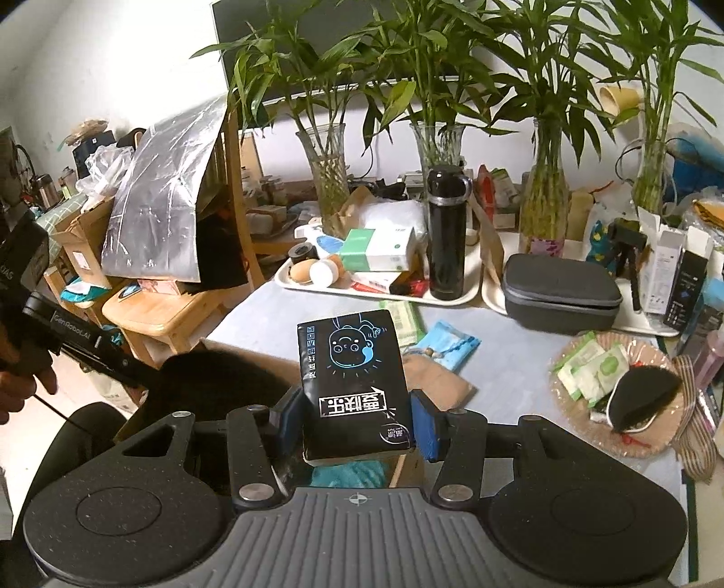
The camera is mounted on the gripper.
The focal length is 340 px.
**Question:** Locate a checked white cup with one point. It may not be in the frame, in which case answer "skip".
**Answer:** skip

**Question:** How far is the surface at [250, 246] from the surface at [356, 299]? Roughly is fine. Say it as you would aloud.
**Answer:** Fifty-one centimetres

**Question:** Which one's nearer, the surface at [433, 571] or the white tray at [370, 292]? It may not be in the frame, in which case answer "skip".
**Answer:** The surface at [433, 571]

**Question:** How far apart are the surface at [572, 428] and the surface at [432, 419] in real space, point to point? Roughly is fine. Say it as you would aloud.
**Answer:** Thirty-nine centimetres

